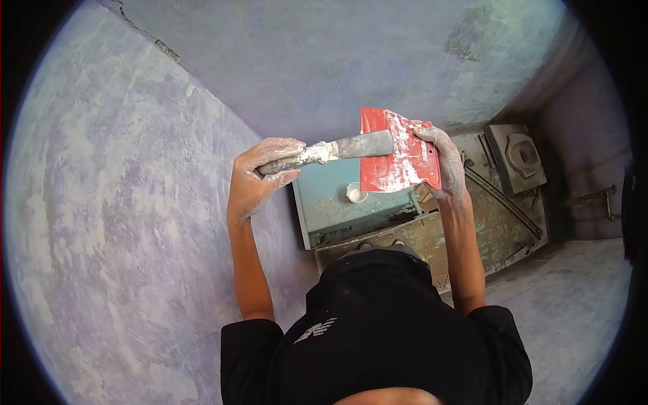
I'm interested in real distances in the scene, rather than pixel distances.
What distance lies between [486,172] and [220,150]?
6.123 ft

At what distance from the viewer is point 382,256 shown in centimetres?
52.0

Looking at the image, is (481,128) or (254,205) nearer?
(254,205)

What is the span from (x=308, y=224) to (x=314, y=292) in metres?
0.551

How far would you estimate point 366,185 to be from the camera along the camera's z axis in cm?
24.2

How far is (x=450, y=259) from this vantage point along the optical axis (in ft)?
1.072

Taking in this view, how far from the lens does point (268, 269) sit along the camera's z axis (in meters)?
0.777

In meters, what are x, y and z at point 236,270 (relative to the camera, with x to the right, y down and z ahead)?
(-0.157, 0.107, 0.348)

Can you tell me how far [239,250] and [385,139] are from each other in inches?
11.14

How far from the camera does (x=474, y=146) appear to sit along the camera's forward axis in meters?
1.332

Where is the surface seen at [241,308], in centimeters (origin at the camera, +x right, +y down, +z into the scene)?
(-16.4, 19.6, 37.0)

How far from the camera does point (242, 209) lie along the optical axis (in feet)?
0.919

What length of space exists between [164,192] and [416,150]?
0.488 meters

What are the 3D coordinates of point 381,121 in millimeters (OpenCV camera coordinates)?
(82, -124, 255)

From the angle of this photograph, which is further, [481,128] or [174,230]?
[481,128]

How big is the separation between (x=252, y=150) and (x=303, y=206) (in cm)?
74.6

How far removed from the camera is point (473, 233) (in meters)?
0.275

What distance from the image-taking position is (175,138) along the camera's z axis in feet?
1.331

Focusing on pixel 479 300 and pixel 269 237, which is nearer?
pixel 479 300

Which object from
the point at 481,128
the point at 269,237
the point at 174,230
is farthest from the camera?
the point at 481,128

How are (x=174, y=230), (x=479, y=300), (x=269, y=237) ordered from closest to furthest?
(x=479, y=300), (x=174, y=230), (x=269, y=237)

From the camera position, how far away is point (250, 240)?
1.095 ft

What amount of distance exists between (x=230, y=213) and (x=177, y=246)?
204 millimetres
